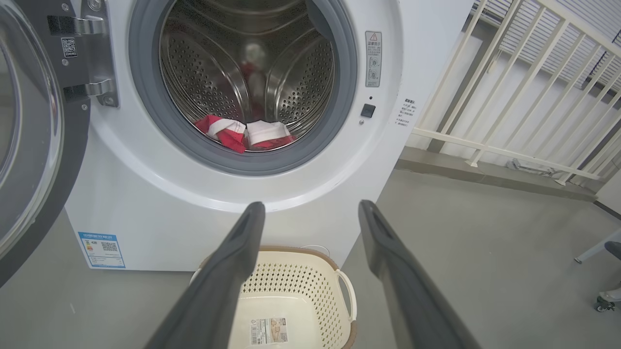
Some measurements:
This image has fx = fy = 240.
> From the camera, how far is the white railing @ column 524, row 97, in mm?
About 1294 millimetres.
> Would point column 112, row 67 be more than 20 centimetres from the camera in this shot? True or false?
True.
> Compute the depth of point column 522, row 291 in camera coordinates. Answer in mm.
About 787 millimetres.
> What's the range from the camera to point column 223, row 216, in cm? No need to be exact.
About 48 centimetres.
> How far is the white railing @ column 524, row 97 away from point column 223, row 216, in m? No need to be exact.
About 1.69 metres.
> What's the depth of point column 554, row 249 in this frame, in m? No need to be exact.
About 1.05 metres.
